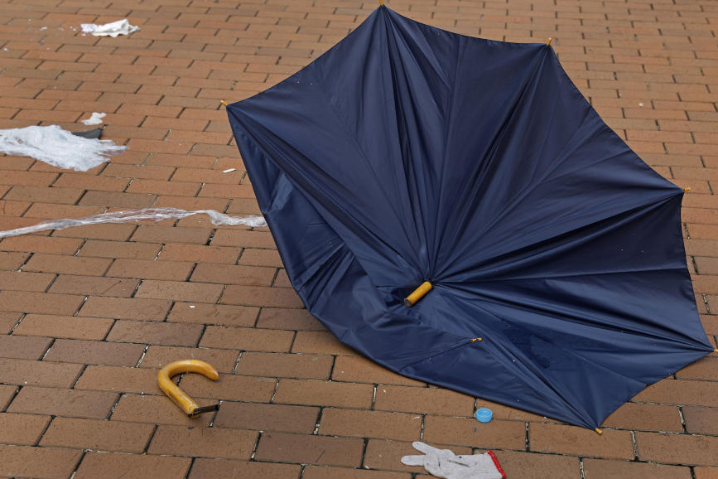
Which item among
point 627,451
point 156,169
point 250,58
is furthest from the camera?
point 250,58

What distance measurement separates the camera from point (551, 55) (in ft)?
10.6

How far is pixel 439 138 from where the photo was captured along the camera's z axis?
11.2 feet

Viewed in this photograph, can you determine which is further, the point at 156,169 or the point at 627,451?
the point at 156,169

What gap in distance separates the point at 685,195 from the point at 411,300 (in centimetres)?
203

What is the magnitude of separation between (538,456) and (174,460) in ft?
4.20

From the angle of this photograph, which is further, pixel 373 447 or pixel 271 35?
pixel 271 35

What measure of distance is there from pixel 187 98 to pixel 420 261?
8.66ft

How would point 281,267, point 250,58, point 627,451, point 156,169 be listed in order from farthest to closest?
point 250,58 > point 156,169 > point 281,267 > point 627,451

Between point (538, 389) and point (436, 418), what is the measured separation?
40 centimetres

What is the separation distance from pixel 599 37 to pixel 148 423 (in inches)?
180

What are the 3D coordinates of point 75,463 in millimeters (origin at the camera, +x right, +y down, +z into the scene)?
(-985, 779, 2884)

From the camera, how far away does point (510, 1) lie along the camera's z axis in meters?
6.74

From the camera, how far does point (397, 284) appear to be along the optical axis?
3.30 metres

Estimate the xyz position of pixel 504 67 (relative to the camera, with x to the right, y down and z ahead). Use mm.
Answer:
(589, -694, 3318)

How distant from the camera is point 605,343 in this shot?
10.5 ft

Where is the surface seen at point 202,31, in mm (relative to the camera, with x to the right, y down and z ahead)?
(-1185, -1570, 6230)

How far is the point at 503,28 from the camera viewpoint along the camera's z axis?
20.5ft

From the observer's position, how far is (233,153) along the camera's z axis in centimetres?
483

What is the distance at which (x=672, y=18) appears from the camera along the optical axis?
6490 millimetres

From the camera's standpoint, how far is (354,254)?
330 cm

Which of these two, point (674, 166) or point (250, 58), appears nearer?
point (674, 166)

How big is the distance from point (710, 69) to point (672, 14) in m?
1.02
